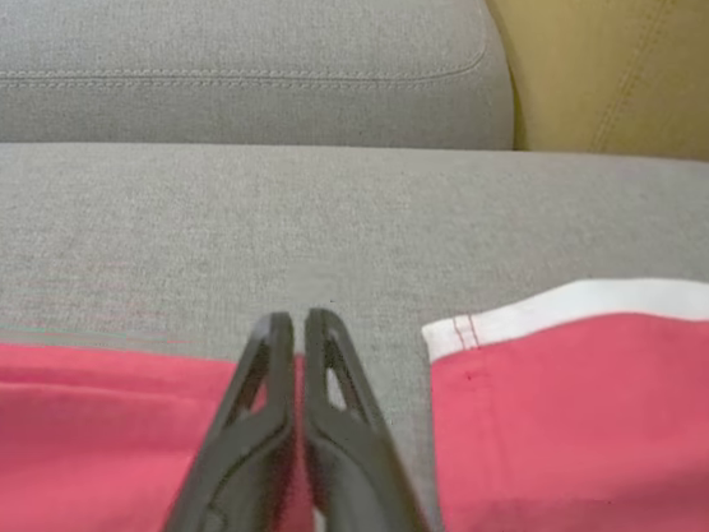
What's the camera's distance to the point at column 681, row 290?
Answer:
204 mm from the camera.
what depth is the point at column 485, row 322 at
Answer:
I'd estimate 207 mm.
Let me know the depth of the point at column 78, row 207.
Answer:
The depth is 261 mm.
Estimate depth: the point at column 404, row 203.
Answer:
Around 283 mm.
